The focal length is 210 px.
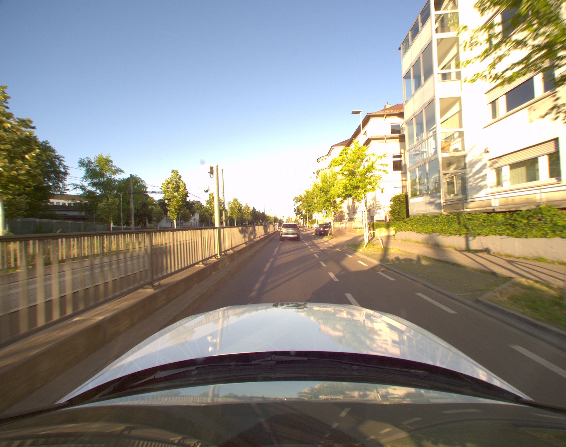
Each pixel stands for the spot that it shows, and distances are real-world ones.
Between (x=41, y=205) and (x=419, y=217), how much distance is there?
59.9 metres

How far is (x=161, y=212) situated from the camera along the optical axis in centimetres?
3756

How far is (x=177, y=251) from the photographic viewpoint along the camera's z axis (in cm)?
445

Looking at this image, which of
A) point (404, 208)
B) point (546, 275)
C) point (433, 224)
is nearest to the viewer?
point (546, 275)

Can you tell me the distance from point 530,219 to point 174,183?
20.1 m

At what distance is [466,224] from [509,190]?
2231mm

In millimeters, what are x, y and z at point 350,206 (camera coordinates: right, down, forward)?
(9655, -2362, 32303)

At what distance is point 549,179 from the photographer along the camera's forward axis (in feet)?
24.4

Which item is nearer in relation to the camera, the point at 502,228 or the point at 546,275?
the point at 546,275

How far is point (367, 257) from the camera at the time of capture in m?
9.05

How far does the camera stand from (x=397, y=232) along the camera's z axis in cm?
1403

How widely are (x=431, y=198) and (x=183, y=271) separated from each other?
489 inches

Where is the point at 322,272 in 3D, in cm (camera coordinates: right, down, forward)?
(109, 151, 644)

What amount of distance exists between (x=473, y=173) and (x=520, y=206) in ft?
12.8

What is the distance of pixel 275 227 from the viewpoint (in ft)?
114

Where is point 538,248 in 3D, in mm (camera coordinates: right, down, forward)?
(7233, 758, 6083)

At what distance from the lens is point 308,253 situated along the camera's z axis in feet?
35.0

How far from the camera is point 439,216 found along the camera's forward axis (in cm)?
1068

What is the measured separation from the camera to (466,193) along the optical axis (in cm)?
1069

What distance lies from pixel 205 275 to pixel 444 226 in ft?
34.6

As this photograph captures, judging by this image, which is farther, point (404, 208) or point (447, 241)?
point (404, 208)

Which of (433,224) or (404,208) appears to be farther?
(404,208)

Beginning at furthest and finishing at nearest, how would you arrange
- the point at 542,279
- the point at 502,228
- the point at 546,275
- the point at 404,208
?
1. the point at 404,208
2. the point at 502,228
3. the point at 546,275
4. the point at 542,279
